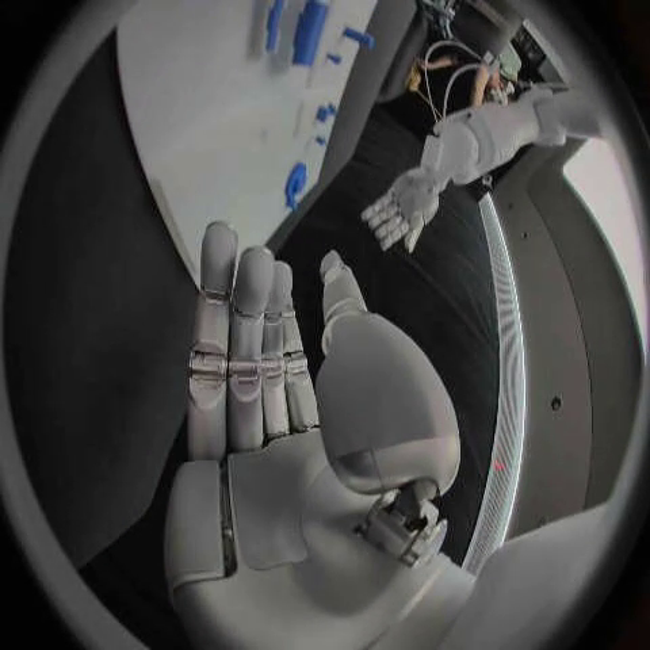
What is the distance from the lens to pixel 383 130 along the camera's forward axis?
1.662m

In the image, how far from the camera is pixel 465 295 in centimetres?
115.4

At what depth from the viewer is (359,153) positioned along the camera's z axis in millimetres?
1369

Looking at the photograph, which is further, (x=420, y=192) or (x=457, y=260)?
(x=457, y=260)

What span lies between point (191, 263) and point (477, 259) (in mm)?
2060

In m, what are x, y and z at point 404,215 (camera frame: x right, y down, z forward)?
(0.186, -0.193, 0.352)

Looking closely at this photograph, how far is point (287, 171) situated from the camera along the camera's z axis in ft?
0.961

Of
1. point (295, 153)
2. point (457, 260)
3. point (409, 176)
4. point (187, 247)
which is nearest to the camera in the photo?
point (187, 247)

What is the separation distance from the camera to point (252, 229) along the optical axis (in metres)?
0.302

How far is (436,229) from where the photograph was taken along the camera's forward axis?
130.8 centimetres

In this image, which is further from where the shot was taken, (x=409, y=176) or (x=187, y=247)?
(x=409, y=176)

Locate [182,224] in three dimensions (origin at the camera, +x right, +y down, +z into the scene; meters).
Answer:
(-0.137, -0.081, 0.142)

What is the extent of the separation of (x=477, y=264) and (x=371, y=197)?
3.732 ft

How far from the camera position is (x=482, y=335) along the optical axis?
1.080m

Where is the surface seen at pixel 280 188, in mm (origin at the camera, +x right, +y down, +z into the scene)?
(-74, -211, 313)

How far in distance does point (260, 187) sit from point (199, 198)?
0.123 m

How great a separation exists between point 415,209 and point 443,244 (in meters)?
1.297

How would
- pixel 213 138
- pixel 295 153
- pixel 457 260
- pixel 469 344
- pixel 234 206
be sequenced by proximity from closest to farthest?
pixel 213 138
pixel 234 206
pixel 295 153
pixel 469 344
pixel 457 260

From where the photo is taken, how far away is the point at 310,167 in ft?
1.253

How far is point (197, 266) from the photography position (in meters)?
0.198

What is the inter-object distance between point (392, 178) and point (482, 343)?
4.403ft

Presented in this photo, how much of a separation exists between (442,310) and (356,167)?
113.6 cm

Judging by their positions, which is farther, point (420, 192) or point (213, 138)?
point (420, 192)
